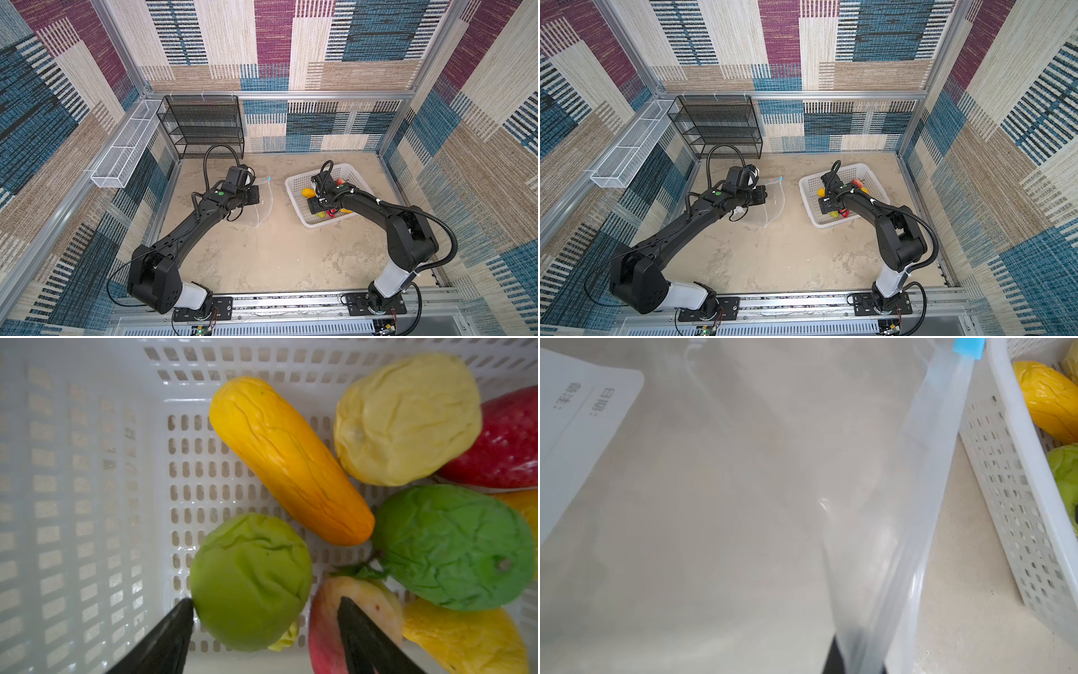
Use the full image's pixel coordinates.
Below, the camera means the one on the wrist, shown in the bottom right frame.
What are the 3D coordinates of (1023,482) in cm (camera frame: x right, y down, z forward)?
(14.0, -1.4, 23.0)

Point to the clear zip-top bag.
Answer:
(688,463)

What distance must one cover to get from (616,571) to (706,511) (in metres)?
0.06

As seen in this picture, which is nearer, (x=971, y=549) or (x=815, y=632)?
(x=815, y=632)

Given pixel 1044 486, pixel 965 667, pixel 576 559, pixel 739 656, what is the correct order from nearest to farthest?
pixel 1044 486, pixel 576 559, pixel 739 656, pixel 965 667

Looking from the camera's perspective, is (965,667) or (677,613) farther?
(965,667)

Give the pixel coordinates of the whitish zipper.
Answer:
(934, 423)

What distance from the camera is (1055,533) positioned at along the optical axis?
0.20 meters

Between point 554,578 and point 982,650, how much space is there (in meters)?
0.30

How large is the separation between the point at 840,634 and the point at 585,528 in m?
0.17

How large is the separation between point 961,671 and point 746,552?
0.622ft

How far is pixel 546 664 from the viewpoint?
0.787ft

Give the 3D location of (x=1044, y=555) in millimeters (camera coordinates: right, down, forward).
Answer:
(161, 31, 247)

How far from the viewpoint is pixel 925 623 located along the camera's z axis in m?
0.30

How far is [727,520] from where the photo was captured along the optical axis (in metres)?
0.26

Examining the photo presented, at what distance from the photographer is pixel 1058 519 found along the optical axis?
0.20 m

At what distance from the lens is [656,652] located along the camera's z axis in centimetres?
25.3

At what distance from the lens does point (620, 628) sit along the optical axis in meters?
0.25

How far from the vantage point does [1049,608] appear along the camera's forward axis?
27.4 centimetres
